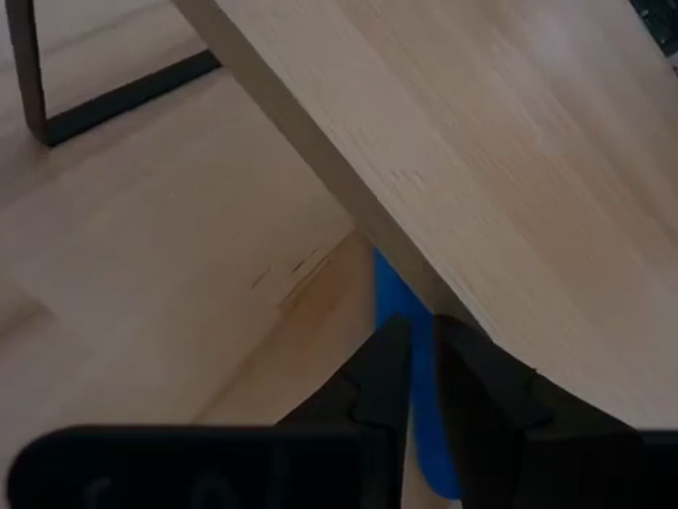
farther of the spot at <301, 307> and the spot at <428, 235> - The spot at <301, 307>
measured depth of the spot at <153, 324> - 8.0 in
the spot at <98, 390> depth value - 7.4 in
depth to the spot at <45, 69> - 8.5 in
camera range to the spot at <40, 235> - 7.7 in
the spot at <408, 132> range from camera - 4.1 in
